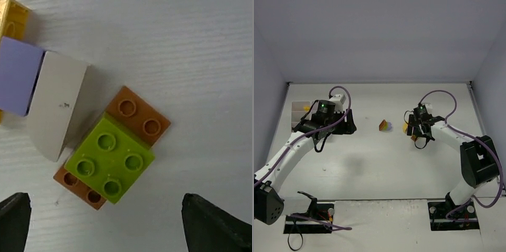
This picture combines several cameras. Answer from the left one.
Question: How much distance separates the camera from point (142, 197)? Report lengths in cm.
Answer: 19.0 centimetres.

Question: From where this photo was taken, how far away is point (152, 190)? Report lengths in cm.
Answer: 18.9 centimetres.

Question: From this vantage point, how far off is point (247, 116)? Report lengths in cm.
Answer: 18.3 centimetres.

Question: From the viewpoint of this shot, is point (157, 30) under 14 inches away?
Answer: Yes.

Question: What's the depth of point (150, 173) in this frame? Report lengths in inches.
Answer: 7.4 inches.

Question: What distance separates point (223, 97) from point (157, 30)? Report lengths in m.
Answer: 0.049 metres.

